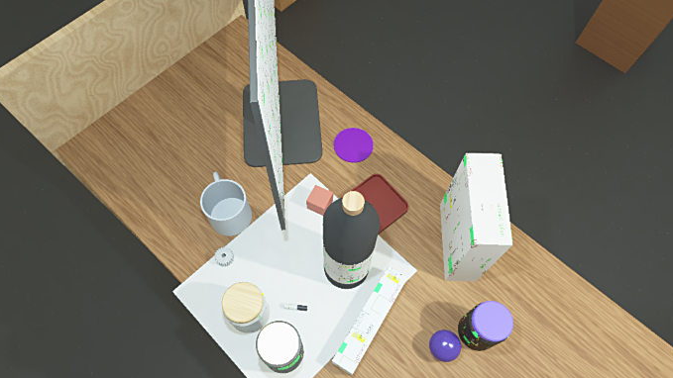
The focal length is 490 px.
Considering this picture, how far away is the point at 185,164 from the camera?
1058 millimetres

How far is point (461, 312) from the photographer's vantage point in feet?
3.041

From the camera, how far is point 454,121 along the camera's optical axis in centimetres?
198.9

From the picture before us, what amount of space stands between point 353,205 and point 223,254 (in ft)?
1.259

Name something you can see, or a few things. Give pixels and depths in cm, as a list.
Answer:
- block [319, 200]: 97.9 cm
- mug [225, 206]: 101.0 cm
- monitor [291, 94]: 113.0 cm
- gear [224, 256]: 96.6 cm

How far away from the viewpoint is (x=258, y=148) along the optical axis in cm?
106.6

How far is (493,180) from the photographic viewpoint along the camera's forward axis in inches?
31.93

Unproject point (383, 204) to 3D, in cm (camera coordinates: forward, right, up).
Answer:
(101.8, 9.6, -3.2)

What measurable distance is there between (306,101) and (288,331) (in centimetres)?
54.0

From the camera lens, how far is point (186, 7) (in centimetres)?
109.7

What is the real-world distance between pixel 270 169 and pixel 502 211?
1.240ft

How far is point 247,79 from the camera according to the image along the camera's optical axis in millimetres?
1159

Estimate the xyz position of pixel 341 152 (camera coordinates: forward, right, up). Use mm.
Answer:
(1071, 11, 78)

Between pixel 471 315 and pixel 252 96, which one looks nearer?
pixel 252 96

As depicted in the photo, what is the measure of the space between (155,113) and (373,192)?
52.5 cm

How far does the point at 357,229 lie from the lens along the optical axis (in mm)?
710
